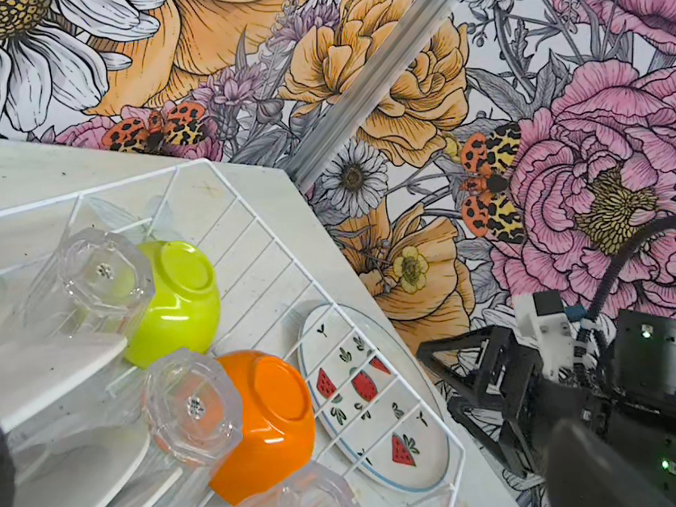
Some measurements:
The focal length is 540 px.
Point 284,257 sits 71.9 centimeters from the camera.
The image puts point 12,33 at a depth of 44.9 centimeters.
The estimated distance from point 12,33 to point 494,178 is 62.5 centimeters.
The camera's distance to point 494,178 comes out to 79.0 centimeters.
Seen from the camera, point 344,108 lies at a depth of 87.9 centimeters.
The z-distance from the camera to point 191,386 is 33.9 centimeters.
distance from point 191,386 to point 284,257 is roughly 38.7 centimeters
